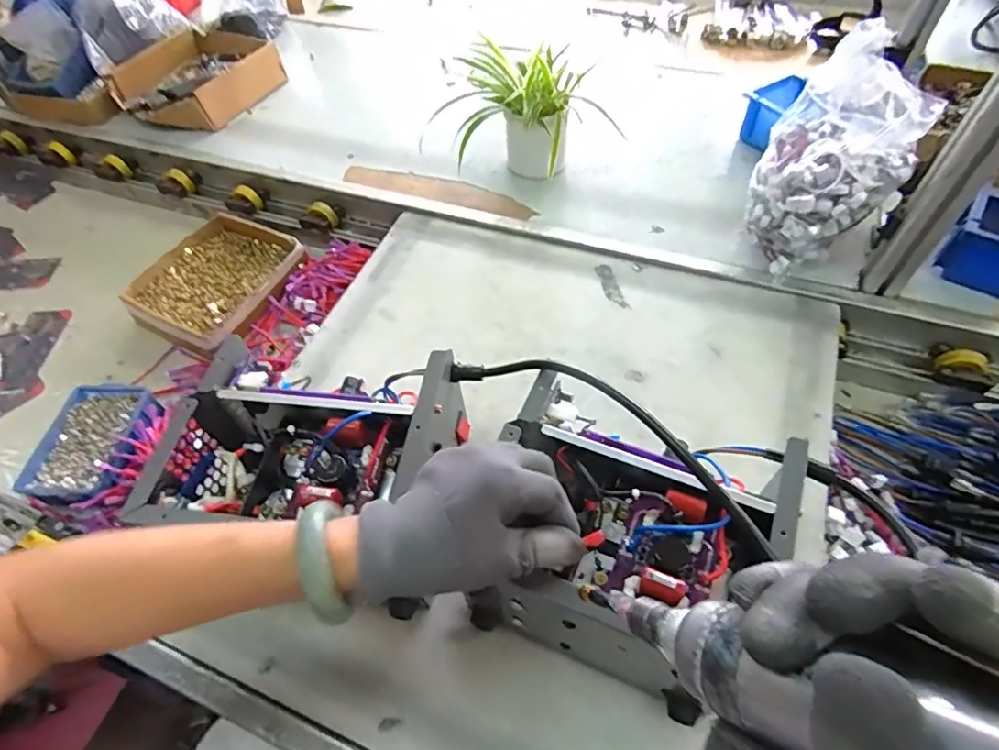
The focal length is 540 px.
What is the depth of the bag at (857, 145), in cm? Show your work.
Opposite edges: (924, 91), (769, 272)
True size ≈ 28.4 cm
Size in pixels = √((924 - 769)² + (272 - 91)²) = 238 px
Distance from the camera = focal length · true size / size in pixels = 540 · 28.4 / 238 = 64.4 cm
